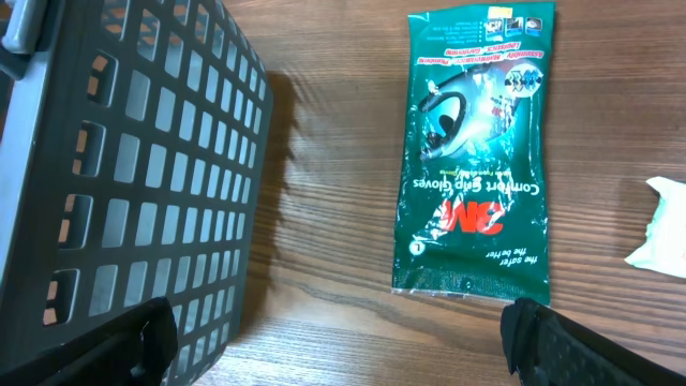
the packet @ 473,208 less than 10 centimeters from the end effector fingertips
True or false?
false
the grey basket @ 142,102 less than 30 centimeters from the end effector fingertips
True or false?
true
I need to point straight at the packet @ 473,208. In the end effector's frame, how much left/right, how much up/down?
right by 12.3 centimeters / down by 8.6 centimeters
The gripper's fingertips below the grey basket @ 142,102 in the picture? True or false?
true
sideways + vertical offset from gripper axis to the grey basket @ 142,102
left by 11.5 centimeters / up by 3.2 centimeters
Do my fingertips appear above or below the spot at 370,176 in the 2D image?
below
